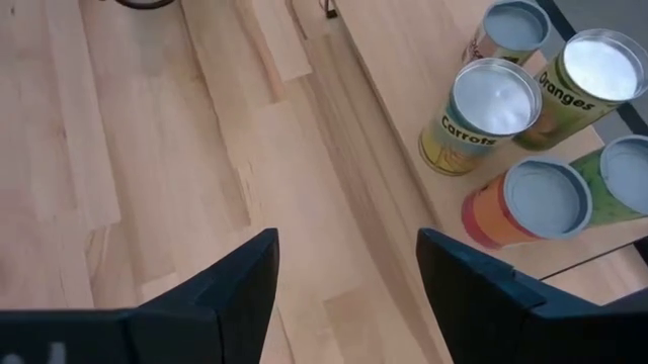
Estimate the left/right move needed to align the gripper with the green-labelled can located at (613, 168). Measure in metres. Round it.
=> 0.22 m right.
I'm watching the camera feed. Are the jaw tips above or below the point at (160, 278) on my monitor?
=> Above.
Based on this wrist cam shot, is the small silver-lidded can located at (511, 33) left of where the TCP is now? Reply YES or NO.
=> NO.
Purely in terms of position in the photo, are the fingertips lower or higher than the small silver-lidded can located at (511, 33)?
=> Lower.
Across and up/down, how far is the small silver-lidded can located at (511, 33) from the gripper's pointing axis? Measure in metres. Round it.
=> 0.18 m right, 0.08 m up.
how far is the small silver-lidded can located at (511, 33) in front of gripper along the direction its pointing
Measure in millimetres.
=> 260 mm.
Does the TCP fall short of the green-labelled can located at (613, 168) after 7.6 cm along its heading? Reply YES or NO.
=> YES.
